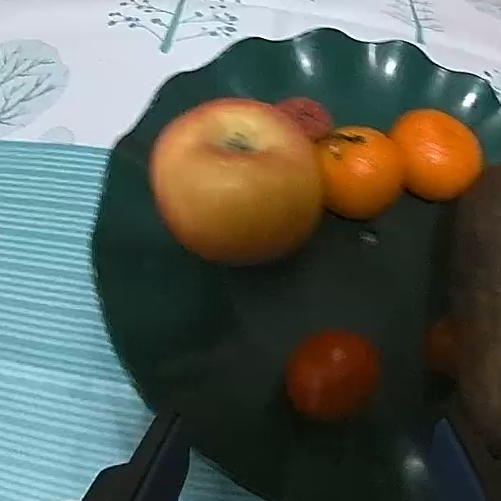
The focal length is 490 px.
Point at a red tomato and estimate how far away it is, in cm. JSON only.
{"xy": [332, 369], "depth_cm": 17.1}
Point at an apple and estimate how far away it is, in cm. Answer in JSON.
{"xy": [235, 179], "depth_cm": 15.4}
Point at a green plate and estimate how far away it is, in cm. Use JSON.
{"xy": [204, 336], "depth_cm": 18.7}
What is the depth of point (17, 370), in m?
0.177
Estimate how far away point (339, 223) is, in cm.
21.9
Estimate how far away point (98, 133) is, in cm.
22.3
